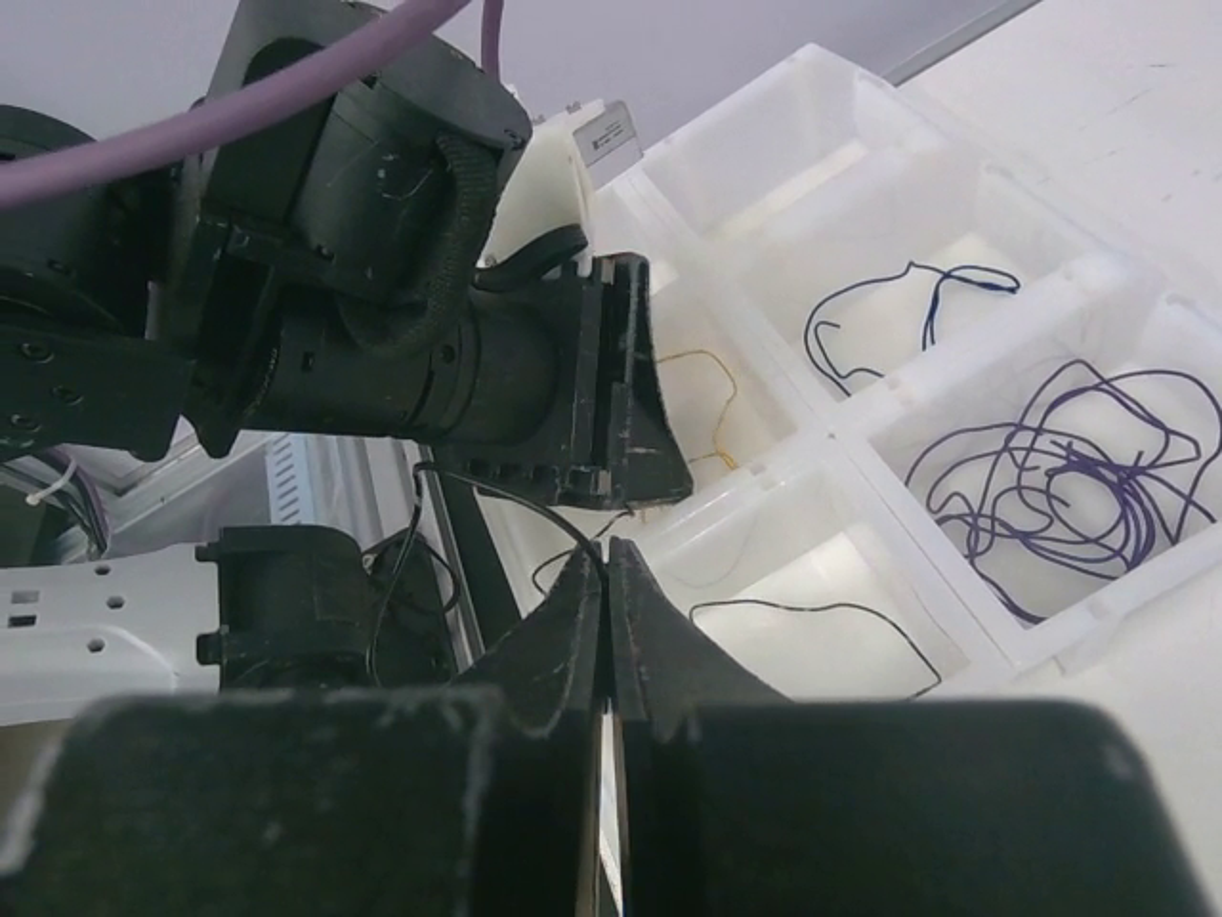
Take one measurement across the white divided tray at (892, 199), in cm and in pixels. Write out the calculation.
Real span ≈ 26.8 cm
Edges: (756, 597), (1040, 188)
Apparent span = √((1040 - 756)² + (597 - 188)²) = 498 px
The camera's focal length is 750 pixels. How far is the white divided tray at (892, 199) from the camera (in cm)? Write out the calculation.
Depth = focal length × real span / apparent span = 750 × 26.8 / 498 = 40.4 cm
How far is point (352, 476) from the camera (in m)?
0.539
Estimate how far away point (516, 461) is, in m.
0.281
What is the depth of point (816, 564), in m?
0.381
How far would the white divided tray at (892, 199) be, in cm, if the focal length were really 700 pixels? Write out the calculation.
Depth = focal length × real span / apparent span = 700 × 26.8 / 498 = 37.7 cm
